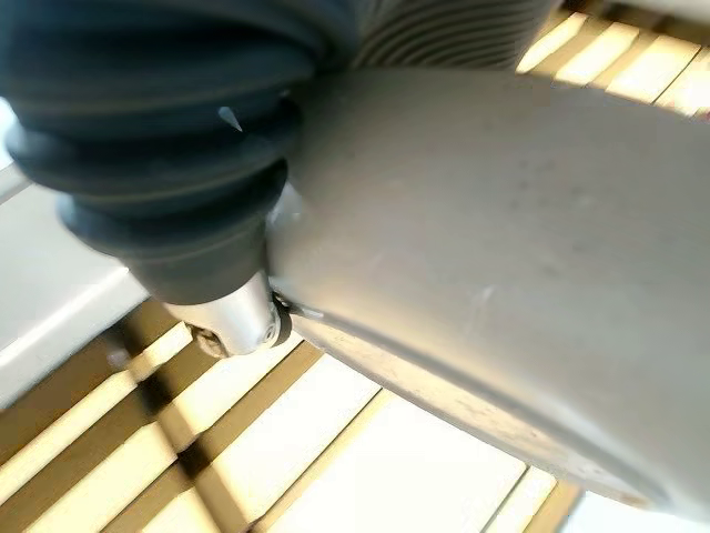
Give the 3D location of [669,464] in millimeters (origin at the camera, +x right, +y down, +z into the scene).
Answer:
(67, 37, 71)

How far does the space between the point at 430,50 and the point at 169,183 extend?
59 mm

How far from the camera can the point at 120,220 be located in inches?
2.80

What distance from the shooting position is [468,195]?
0.074m

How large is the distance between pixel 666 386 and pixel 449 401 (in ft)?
0.215

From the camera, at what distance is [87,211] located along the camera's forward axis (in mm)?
71

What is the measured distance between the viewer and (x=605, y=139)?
6.3 centimetres

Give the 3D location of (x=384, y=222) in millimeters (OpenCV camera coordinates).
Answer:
(12, -16, 93)

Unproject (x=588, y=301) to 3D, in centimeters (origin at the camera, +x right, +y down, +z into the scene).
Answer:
(4.8, 0.3, 6.7)

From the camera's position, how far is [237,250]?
9.0cm

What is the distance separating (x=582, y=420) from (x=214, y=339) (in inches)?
4.09

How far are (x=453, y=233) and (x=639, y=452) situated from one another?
0.190 feet

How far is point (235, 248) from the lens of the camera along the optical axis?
89 millimetres

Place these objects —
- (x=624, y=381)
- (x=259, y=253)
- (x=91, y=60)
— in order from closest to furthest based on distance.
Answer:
(x=91, y=60), (x=624, y=381), (x=259, y=253)

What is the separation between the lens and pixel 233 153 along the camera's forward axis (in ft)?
0.217

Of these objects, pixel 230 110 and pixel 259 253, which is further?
pixel 259 253

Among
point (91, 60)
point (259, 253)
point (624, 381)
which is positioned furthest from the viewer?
point (259, 253)

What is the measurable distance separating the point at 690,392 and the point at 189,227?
10.2cm

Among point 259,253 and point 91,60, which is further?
point 259,253

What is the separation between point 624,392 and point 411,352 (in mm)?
41

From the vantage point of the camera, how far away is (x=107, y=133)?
0.056 m

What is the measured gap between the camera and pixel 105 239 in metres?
0.073
